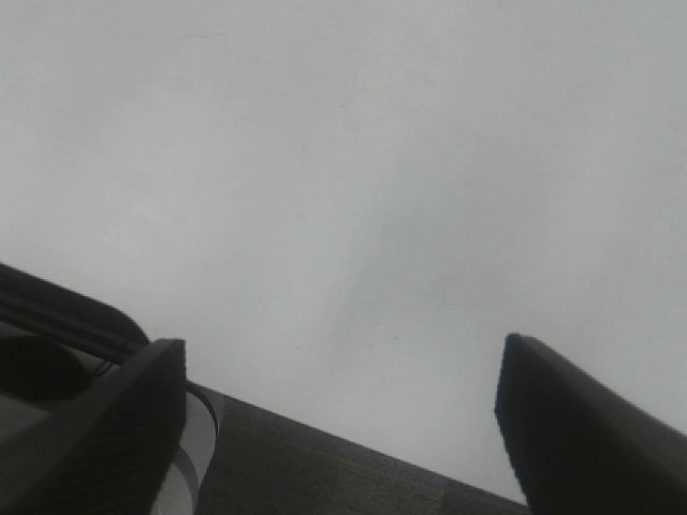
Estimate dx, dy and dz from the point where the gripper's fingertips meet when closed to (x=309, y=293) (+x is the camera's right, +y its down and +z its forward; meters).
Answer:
(-0.021, 0.003, 0.208)

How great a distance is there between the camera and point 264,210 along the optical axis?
32.5 cm

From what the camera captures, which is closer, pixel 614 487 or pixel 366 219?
pixel 614 487

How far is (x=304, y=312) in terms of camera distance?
328mm

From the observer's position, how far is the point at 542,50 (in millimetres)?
346

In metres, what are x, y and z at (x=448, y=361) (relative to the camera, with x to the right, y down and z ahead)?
(0.066, 0.078, 0.337)

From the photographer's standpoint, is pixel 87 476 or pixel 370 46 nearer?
pixel 87 476

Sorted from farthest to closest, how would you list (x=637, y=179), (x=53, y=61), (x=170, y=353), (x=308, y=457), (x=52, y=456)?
(x=308, y=457), (x=637, y=179), (x=53, y=61), (x=170, y=353), (x=52, y=456)

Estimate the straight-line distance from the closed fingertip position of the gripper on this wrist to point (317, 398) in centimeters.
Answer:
21.9

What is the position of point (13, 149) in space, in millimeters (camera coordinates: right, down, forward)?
(-189, -50, 311)

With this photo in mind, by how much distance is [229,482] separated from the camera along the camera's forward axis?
3.479 ft

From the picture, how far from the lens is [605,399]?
0.089m

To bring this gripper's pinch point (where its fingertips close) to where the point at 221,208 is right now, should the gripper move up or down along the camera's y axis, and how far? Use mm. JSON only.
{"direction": "up", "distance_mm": 48}

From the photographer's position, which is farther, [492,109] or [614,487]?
[492,109]

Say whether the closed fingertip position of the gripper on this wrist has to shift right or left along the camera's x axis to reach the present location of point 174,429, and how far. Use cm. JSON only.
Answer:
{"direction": "left", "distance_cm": 3.5}

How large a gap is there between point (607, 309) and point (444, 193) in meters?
0.130

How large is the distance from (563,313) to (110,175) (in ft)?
0.956

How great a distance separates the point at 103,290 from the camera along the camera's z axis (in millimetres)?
315

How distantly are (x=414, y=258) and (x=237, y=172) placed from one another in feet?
0.397

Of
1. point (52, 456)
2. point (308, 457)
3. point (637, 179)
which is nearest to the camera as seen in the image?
point (52, 456)

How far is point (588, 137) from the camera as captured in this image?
1.146 feet

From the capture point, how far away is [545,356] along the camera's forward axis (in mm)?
105

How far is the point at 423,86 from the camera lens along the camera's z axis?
13.27 inches

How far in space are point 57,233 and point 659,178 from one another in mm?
377

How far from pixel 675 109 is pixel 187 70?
0.314 m

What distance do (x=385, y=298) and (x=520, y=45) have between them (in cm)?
18.3

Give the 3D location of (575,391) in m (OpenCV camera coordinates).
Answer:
(0.039, 0.026, 0.092)
